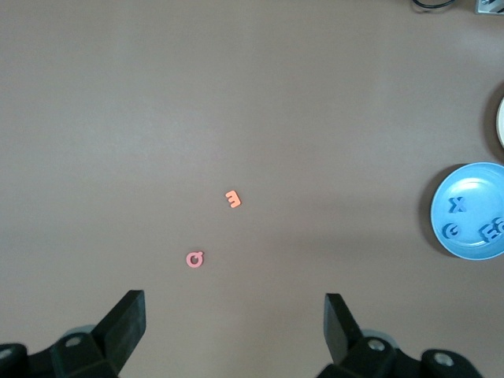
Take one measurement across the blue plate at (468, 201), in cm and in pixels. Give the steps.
Actual size ~ 19.0 cm
Edges: (467, 164), (467, 258)
Apparent size = 258 - 164 = 94 px
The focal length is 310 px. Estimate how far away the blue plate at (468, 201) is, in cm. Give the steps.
Distance = focal length * actual size / apparent size = 310 * 19.0 / 94 = 62.7 cm
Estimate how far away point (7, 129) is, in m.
0.612
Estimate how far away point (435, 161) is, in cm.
62.3
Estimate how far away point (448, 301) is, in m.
0.646
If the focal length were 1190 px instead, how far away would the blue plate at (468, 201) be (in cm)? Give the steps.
Distance = focal length * actual size / apparent size = 1190 * 19.0 / 94 = 240.5 cm
